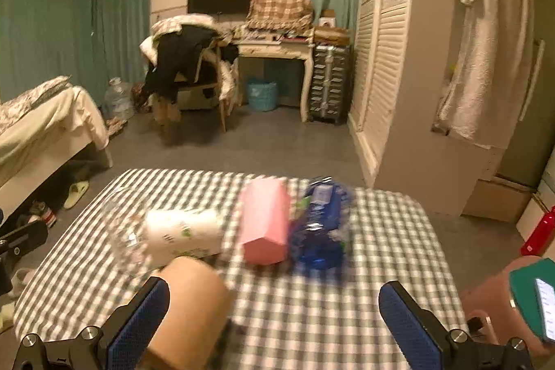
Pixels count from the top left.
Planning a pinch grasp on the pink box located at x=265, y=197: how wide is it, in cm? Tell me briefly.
The physical width of the pink box located at x=265, y=197 comes out to 5.5 cm.
